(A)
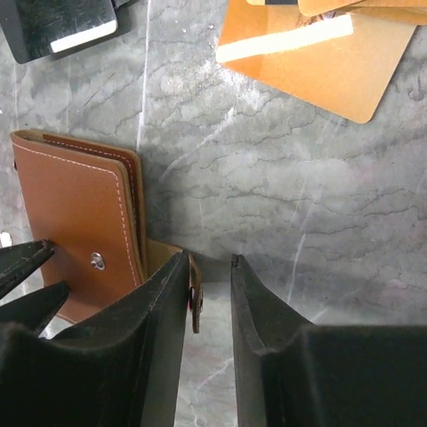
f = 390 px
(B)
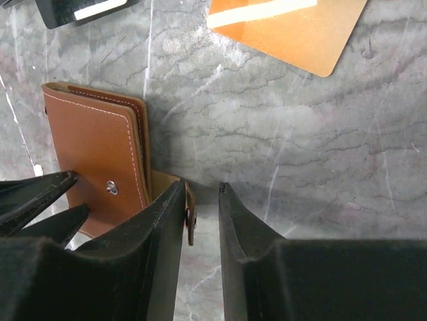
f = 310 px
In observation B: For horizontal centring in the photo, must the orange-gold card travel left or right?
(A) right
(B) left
B
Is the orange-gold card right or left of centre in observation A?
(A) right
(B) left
A
